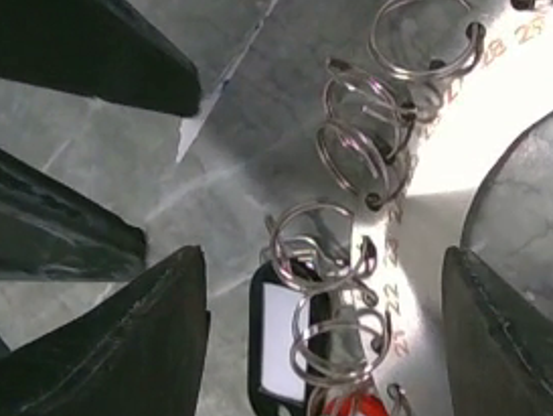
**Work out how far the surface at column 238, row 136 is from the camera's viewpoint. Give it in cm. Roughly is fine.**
Close to 21 cm.

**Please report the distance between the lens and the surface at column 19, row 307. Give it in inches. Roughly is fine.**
Around 11 in.

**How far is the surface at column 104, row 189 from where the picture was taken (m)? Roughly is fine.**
Its depth is about 0.24 m.

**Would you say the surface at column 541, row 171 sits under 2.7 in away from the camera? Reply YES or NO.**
NO

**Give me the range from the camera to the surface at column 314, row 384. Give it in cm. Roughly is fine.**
Maybe 20 cm.

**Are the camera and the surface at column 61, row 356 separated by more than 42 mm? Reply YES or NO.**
YES

